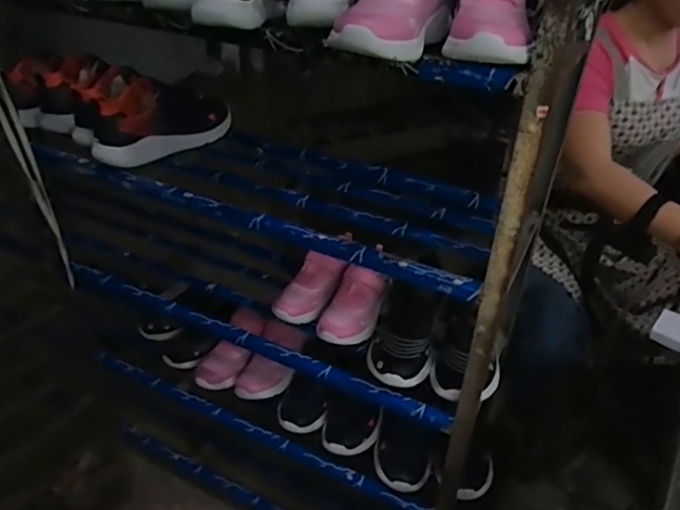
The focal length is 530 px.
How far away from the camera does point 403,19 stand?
47.5 cm

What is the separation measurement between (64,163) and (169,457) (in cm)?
70.2

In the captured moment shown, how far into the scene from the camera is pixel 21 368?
45.74 inches

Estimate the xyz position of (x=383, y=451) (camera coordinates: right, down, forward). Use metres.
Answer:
(0.080, 0.357, 0.958)

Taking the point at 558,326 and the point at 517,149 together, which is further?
the point at 558,326

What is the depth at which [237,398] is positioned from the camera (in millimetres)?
1063

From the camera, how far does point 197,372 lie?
1.08 m

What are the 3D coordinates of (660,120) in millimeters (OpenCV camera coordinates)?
(610, -256, 980)

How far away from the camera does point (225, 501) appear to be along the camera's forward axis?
3.925ft

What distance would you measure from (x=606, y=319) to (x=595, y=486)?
16.87 inches

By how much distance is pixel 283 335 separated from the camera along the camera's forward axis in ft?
3.66

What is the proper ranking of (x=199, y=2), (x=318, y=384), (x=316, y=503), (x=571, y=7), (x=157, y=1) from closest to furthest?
(x=571, y=7)
(x=199, y=2)
(x=157, y=1)
(x=318, y=384)
(x=316, y=503)

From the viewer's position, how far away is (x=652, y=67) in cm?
95.9

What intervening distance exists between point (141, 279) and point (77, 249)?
136 mm

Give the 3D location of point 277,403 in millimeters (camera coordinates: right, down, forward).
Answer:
(-121, 291, 1040)

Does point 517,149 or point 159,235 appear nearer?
point 517,149

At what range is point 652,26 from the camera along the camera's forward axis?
947 millimetres

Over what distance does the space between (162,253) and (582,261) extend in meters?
0.88

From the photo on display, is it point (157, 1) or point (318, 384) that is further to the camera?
point (318, 384)

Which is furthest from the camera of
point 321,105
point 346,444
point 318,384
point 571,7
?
point 321,105

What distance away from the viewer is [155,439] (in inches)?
51.16

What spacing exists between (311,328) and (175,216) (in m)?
0.42

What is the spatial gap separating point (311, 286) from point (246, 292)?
162 mm
